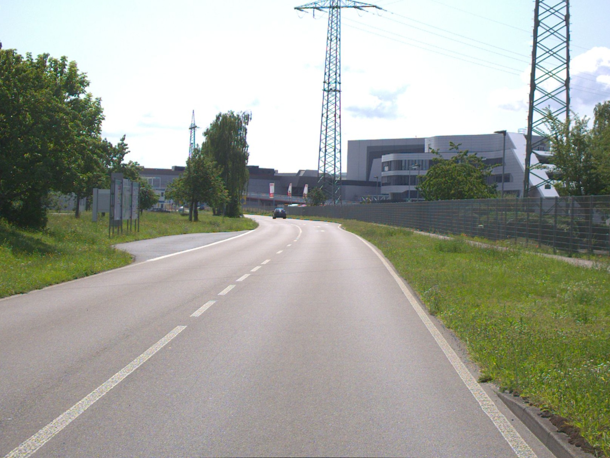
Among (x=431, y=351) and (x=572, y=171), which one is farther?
(x=572, y=171)

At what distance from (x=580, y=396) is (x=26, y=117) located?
31.6 meters

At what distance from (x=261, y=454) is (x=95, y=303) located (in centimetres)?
1245

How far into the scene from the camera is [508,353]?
12071 millimetres

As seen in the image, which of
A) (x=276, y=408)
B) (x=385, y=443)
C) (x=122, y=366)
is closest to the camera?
(x=385, y=443)

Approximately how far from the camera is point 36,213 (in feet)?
156

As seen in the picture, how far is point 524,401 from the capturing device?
10225mm

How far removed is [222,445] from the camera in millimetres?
8412

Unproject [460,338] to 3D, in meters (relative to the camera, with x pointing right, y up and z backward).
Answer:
(1.88, -1.31, -15.78)

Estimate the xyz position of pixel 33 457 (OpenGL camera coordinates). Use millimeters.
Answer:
(-1656, -1382, -7972)

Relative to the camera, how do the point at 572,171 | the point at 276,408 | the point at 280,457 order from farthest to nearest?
the point at 572,171, the point at 276,408, the point at 280,457

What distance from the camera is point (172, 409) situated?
9834 millimetres

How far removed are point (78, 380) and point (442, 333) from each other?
6165 mm

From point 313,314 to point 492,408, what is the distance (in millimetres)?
8719

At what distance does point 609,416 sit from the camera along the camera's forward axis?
8.61 m

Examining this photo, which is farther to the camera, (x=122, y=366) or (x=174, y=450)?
(x=122, y=366)

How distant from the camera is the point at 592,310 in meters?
19.7

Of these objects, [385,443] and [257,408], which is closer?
[385,443]

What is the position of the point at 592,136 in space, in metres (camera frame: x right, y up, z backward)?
(10.60, 3.37, -48.24)

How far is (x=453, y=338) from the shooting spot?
15.7 metres

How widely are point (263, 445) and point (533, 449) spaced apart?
1747 millimetres

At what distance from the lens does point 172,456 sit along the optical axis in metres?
8.06

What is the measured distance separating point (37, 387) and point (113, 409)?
1.36 metres
